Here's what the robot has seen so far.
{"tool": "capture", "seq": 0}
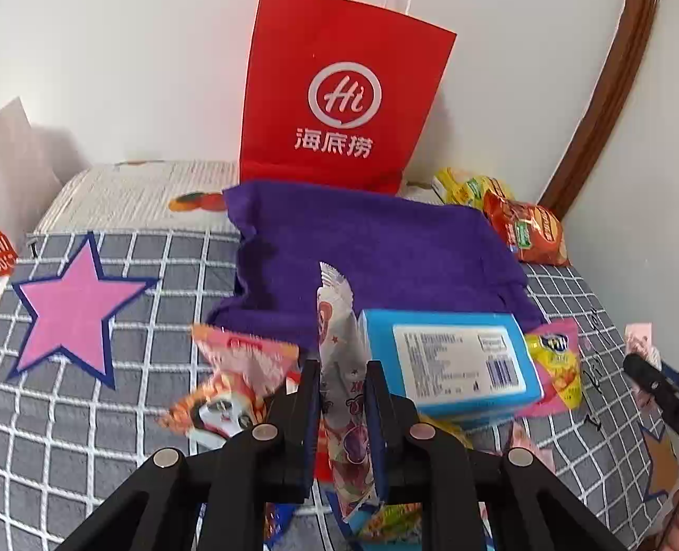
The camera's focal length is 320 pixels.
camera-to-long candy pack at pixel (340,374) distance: 11.5 cm
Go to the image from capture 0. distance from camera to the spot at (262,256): 32.5 cm
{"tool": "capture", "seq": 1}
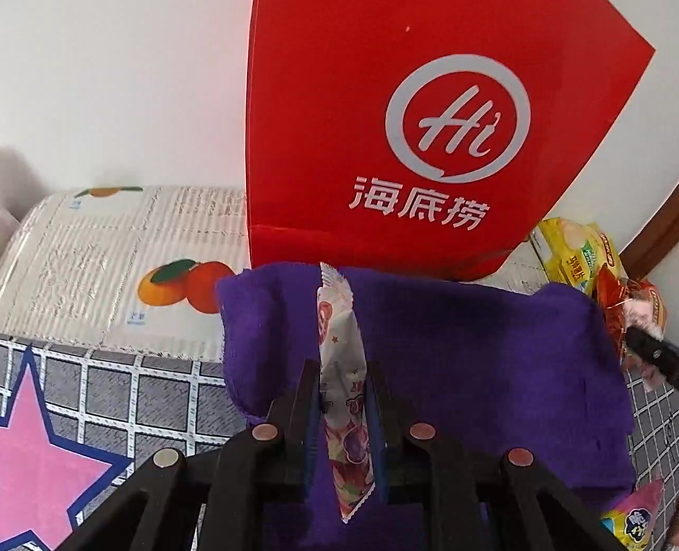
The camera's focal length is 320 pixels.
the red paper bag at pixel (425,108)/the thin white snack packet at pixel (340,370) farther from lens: The red paper bag
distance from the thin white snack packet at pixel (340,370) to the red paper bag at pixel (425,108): 13.1 cm
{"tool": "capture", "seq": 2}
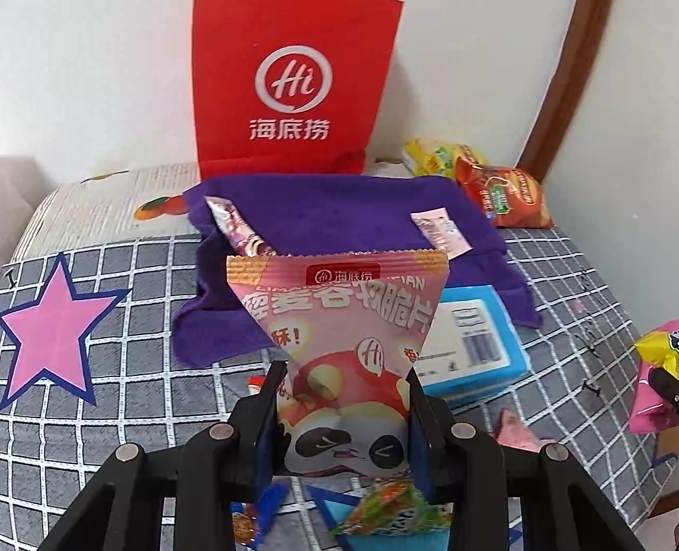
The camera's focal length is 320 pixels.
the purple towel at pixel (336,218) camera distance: 38.3 cm
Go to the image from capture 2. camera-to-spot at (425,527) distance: 16.2 cm
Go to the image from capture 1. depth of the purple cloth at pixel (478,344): 24.6 cm
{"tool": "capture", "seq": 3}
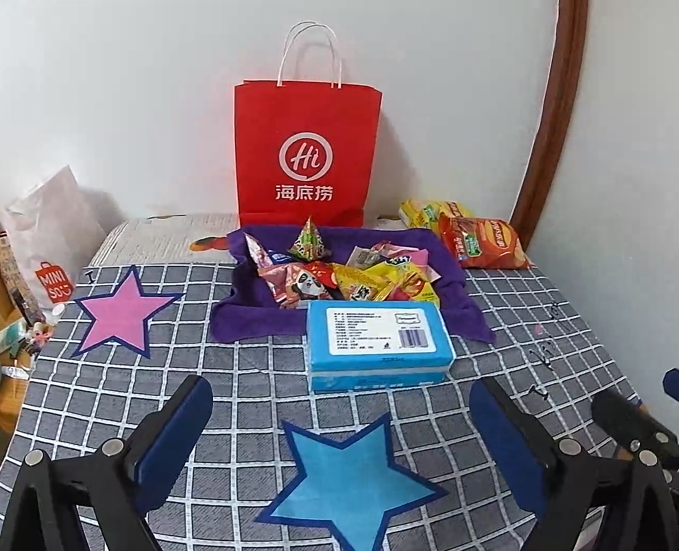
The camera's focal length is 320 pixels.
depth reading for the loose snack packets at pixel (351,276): 41.7 cm
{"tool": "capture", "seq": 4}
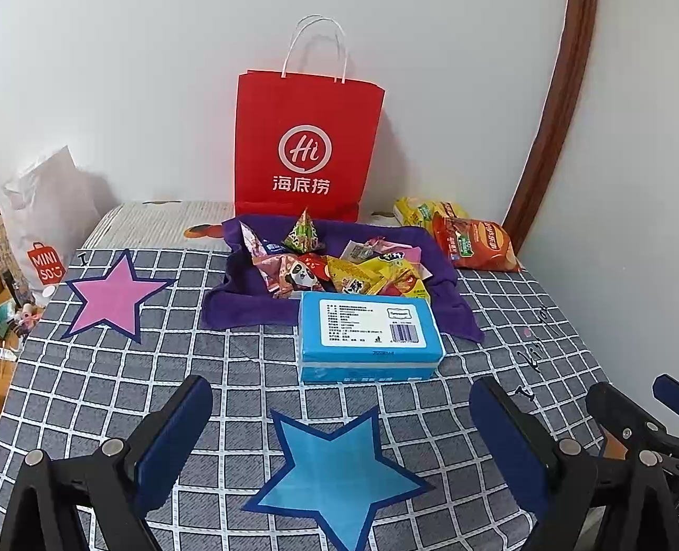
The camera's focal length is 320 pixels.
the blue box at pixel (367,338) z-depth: 32.8 cm
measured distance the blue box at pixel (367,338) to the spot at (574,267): 60.6 cm
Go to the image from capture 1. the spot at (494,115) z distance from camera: 14.3 cm
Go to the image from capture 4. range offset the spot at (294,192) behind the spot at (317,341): 21.7 cm
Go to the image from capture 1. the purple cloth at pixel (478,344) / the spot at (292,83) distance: 23.1 cm
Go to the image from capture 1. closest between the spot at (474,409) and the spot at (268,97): The spot at (268,97)
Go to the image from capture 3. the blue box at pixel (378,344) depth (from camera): 32.5 cm
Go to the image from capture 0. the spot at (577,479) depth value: 21.1 cm
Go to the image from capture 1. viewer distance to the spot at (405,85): 13.4 cm
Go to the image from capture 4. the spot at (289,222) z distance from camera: 53.4 cm
